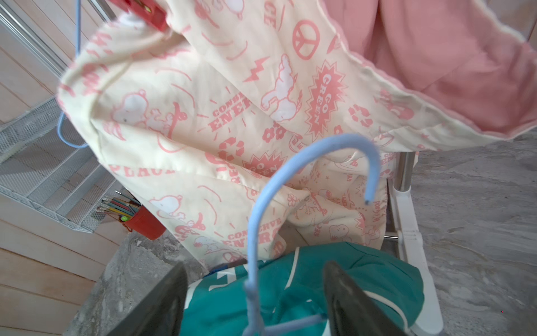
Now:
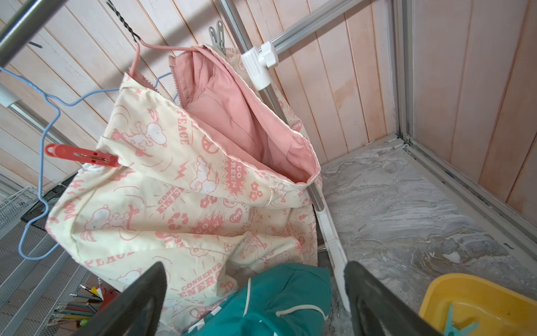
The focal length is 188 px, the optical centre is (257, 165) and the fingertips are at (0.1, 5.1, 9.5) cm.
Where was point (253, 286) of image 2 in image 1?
[303, 256]
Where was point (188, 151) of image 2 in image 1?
[272, 39]
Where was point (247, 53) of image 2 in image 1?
out of view
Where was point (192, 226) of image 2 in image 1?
[245, 161]
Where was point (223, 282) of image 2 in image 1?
[273, 240]
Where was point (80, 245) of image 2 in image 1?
[104, 139]
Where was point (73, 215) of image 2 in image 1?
[95, 90]
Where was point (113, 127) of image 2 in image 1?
out of view
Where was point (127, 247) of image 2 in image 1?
[166, 161]
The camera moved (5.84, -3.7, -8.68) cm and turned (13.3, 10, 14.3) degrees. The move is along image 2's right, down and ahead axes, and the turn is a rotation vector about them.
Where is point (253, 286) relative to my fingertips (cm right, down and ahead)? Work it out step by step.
Match in image 1: (303, 256)
Lens distortion: small
Without the rotation = (303, 256) rotated by (-13.3, -10, -14.3) degrees = (302, 300)
Disparity in x = 302 - 253 = 49 px
Pixels from centre = 302 - 257 = 45 px
Depth = (focal length * move right - pixels from centre * move ahead) / disparity = (188 * 5.84 - 45 * (-8.68)) / 49 = (1097.92 - (-390.6)) / 49 = 1488.52 / 49 = 30.4 cm
Right of the camera ~ -0.6 cm
Down from the camera ~ 18.2 cm
From the fingertips = (right, down, depth) - fingertips = (-0.6, 18.2, 30.4) - (0.1, 5.1, 9.5) = (-0.7, 13.1, 20.9) cm
Between the fingers? no
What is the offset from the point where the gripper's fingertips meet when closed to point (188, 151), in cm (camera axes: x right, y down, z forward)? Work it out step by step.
Match in image 1: (272, 39)
Lens distortion: small
Without the rotation = (272, 39) rotated by (-13.3, -10, -14.3) degrees = (216, 97)
Disparity in y = 97 - 151 = -54 px
Pixels from centre = 97 - 165 = -68 px
Depth = (focal length * move down - pixels from centre * move ahead) / disparity = (188 * (-3.7) - (-68) * (-8.68)) / (-54) = (-695.6 - 590.24) / (-54) = -1285.84 / (-54) = 23.8 cm
Right of the camera = (x - centre x) * depth / focal length = (188 - 257) * 23.8 / 188 = -8.7 cm
Down from the camera = (y - centre y) * depth / focal length = (151 - 165) * 23.8 / 188 = -1.8 cm
From the fingertips = (right, down, depth) - fingertips = (-8.7, -1.8, 23.8) - (0.1, 5.1, 9.5) = (-8.8, -6.9, 14.3) cm
Between the fingers? no
